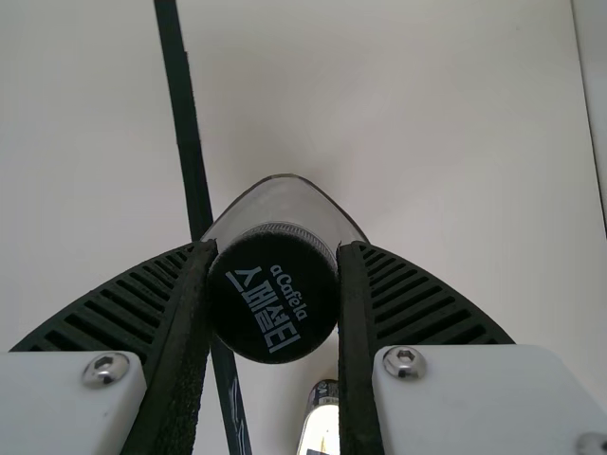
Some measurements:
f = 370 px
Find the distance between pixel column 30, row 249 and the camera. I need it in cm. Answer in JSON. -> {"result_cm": 30.5}
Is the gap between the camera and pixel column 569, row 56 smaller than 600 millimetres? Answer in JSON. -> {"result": true}
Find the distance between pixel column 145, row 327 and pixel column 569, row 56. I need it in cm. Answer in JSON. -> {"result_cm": 35.0}
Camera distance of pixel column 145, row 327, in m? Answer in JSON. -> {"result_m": 0.079}
